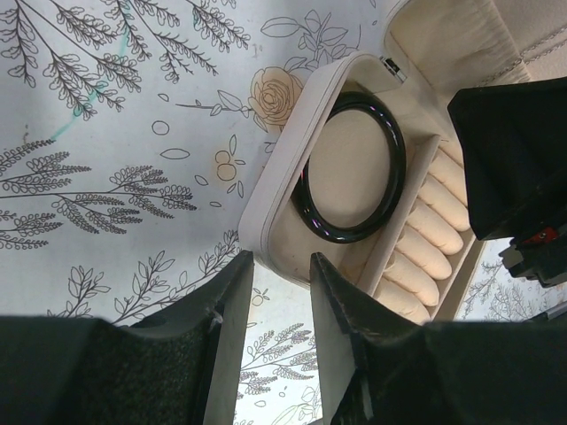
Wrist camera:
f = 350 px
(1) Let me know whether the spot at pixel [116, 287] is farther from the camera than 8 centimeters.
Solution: Yes
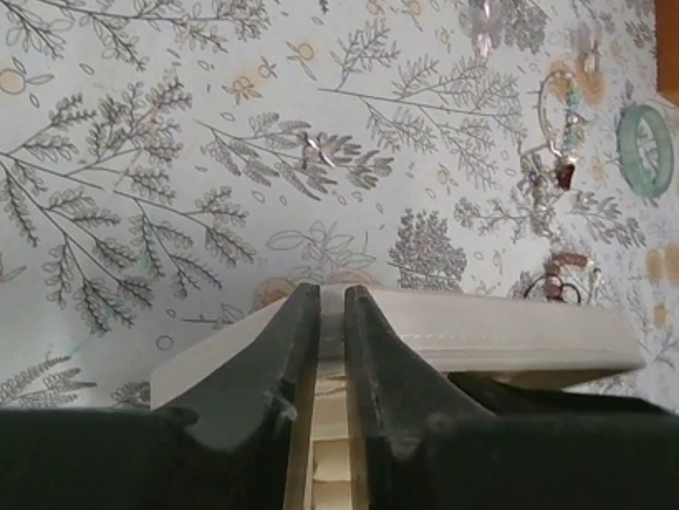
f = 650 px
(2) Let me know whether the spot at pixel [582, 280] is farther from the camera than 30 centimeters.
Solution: Yes
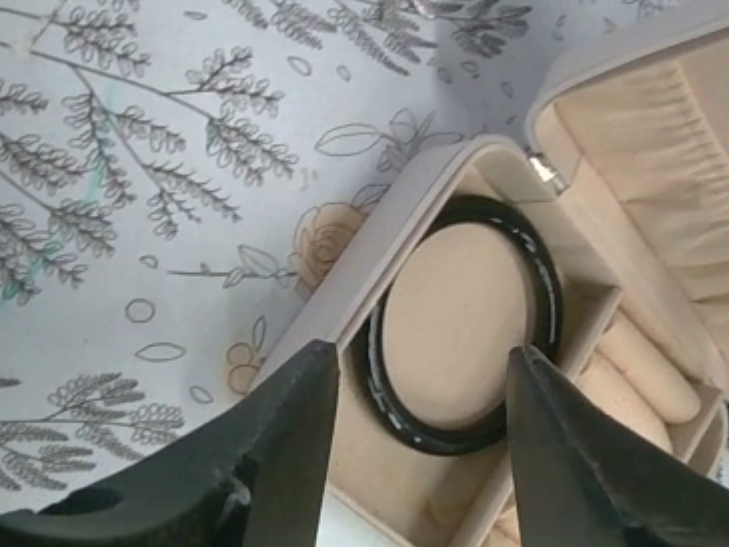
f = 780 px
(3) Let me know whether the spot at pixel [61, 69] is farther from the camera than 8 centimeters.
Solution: Yes
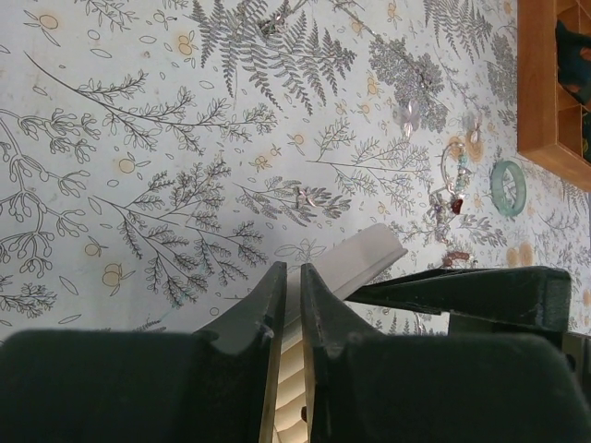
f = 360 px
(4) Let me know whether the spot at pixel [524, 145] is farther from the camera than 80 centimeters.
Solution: No
